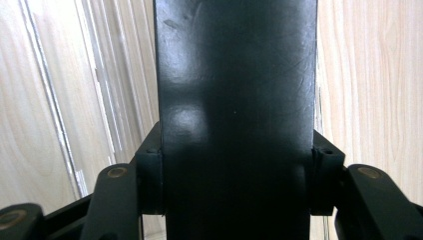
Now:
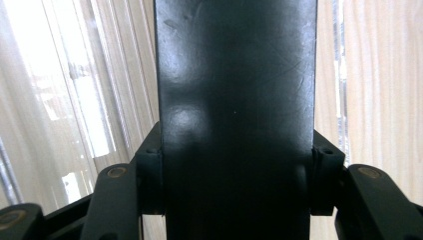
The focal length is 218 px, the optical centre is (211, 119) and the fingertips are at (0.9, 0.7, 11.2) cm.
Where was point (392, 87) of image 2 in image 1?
[368, 94]
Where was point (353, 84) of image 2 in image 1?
[335, 91]
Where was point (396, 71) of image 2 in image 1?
[372, 81]
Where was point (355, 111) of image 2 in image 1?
[337, 115]
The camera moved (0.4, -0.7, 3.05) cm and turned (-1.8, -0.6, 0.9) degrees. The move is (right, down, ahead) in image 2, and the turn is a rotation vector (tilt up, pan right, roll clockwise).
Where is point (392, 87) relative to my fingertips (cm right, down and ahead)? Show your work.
Match in image 1: (368, 94)
Lens distortion: small
Without the rotation = (368, 94) rotated by (1.8, 0.6, -0.9) degrees = (372, 84)
Shift in x = 372 - 392 = -20 px
Pixels from centre = 372 - 211 = 161 px
Depth = (focal length * move right - pixels from centre * move ahead) / shift = (218 * 0.4 - 161 * 3.05) / (-20) = (87.2 - 491.05) / (-20) = -403.85 / (-20) = 20.2 cm
Right of the camera: about 17.0 cm
Down from the camera: about -3.0 cm
From the fingertips = (right, down, depth) - fingertips = (17.0, -3.0, 20.2) - (0.9, 0.7, 11.2) = (16.1, -3.7, 9.0) cm
Would closing now pinch that exact spot? no
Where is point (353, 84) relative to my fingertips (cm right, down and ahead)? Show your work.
Match in image 1: (335, 91)
Lens distortion: small
Without the rotation = (335, 91) rotated by (1.8, 0.6, -0.9) degrees = (338, 82)
Shift in x = 338 - 353 = -15 px
Pixels from centre = 338 - 211 = 127 px
Depth = (focal length * move right - pixels from centre * move ahead) / shift = (218 * 0.4 - 127 * 3.05) / (-15) = (87.2 - 387.35) / (-15) = -300.15 / (-15) = 20.0 cm
Right of the camera: about 13.2 cm
Down from the camera: about -3.3 cm
From the fingertips = (right, down, depth) - fingertips = (13.2, -3.3, 20.0) - (0.9, 0.7, 11.2) = (12.3, -4.0, 8.8) cm
Would closing now pinch that exact spot? no
